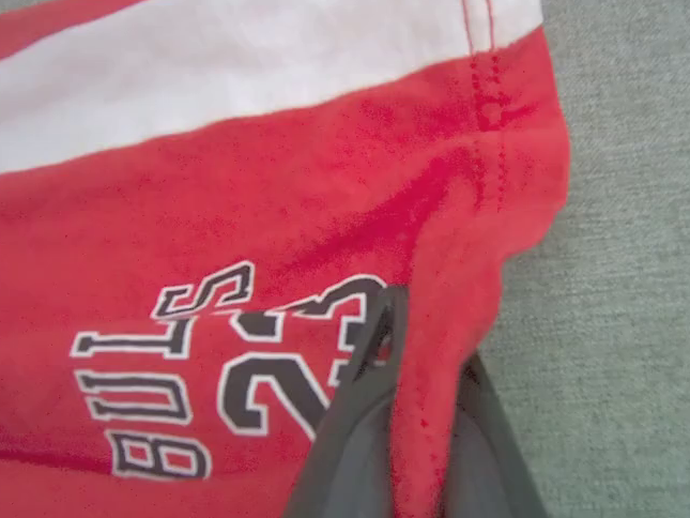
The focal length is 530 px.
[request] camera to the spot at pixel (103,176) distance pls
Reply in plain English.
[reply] About 147 mm from the camera.
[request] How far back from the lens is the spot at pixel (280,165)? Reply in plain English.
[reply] I'd estimate 129 mm.
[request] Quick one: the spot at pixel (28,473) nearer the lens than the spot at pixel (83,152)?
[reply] Yes.
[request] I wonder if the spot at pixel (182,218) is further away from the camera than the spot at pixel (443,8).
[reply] Yes.
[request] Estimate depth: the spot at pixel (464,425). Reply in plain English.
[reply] Roughly 70 mm.
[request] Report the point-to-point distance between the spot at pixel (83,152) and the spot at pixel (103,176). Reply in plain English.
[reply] approx 10 mm
